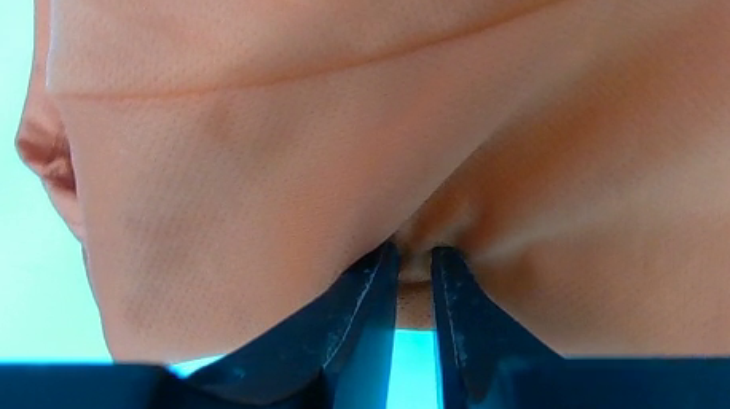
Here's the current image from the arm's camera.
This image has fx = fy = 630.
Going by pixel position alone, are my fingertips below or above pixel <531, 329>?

Above

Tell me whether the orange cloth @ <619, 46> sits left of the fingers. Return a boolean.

False

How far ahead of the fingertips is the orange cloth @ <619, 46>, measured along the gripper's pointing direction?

14 millimetres

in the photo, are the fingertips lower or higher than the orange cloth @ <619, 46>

Lower

